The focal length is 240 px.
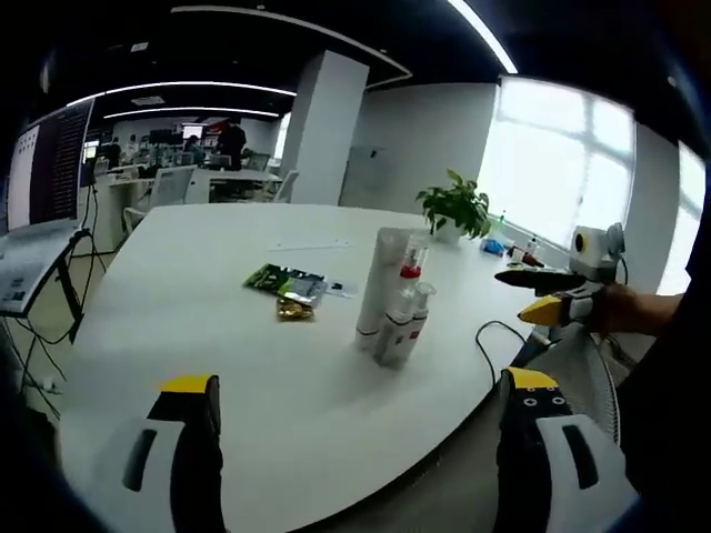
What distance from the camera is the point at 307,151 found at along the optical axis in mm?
2713

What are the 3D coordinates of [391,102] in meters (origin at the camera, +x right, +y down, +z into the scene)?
(0.511, -2.644, 3.121)

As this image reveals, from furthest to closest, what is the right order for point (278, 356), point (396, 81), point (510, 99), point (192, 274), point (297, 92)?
1. point (396, 81)
2. point (297, 92)
3. point (510, 99)
4. point (192, 274)
5. point (278, 356)

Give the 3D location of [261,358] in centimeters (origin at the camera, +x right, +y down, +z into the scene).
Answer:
(-13.4, 12.6, 28.3)

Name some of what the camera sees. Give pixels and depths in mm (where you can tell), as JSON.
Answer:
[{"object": "black cable", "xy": [480, 330]}, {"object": "green packet", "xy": [270, 277], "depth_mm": 473}, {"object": "red collar", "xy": [410, 271], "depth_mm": 326}, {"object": "gold packet", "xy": [294, 308], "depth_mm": 394}, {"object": "tall white tube", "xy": [381, 278], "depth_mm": 295}, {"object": "potted plant", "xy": [456, 207], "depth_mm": 1011}]

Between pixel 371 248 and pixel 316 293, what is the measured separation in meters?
0.38

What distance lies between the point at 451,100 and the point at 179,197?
127.74 inches

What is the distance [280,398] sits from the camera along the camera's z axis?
235 millimetres

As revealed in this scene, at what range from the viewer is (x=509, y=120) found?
1.89 meters

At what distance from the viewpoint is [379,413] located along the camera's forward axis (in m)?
0.24

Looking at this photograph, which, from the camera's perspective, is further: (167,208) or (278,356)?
(167,208)

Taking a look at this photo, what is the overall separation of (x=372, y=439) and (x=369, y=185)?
375.8 centimetres

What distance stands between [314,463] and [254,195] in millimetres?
3213

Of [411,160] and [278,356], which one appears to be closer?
[278,356]

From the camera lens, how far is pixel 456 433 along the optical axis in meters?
0.23

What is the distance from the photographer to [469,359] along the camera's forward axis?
36.3cm

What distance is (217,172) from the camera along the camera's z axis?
2216mm

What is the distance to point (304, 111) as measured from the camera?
2510mm
